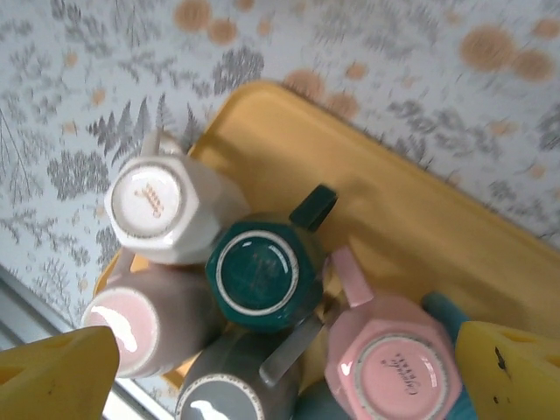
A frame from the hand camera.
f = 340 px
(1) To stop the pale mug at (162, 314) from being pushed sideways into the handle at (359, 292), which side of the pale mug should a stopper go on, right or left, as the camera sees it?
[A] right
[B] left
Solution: A
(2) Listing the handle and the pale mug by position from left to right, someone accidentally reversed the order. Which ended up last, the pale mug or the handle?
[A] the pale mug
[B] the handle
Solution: A
